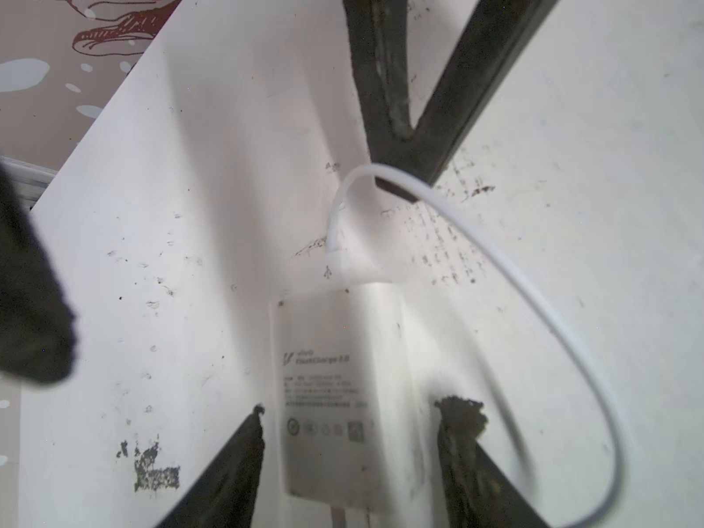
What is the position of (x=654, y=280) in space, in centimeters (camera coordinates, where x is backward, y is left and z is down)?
(-7.8, -7.8, 0.4)

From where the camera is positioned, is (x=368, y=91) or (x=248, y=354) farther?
(x=248, y=354)

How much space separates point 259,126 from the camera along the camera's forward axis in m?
0.16

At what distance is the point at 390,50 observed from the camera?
6.5cm

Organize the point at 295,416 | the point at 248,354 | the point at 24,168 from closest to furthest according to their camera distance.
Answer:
the point at 295,416, the point at 248,354, the point at 24,168

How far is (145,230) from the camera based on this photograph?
20.4 centimetres

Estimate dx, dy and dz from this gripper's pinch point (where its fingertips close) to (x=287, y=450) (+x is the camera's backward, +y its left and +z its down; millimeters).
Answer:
(-2, 19, 7)

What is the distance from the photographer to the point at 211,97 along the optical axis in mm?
181

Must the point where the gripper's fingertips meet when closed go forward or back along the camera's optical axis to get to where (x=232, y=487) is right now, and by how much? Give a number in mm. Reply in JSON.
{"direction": "back", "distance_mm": 23}

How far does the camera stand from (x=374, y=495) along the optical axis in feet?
0.27

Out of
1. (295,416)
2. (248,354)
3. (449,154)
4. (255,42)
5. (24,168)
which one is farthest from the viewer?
(24,168)

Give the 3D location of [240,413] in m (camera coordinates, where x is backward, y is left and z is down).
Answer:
(-0.144, 0.054, 0.067)

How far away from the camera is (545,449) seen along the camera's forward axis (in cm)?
8.6

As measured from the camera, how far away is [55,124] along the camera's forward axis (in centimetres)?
33.5

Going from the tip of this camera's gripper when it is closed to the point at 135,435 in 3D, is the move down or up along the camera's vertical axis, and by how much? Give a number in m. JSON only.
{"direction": "down", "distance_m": 0.051}

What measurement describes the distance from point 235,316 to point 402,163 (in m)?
0.12

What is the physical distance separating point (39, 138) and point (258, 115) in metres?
0.37

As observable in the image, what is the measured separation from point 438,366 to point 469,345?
0.01 metres

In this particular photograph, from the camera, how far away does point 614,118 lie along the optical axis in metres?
0.09

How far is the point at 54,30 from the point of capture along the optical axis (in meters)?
0.26

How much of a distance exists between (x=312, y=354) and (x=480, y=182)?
77 mm

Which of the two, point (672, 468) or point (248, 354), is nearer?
point (672, 468)

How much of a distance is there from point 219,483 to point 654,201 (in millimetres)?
127

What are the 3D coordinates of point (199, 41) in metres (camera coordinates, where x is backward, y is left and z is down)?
(-0.195, 0.102, -0.140)

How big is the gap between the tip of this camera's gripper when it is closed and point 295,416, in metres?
0.02

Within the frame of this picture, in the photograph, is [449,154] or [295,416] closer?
[449,154]

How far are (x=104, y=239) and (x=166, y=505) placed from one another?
18.4 cm
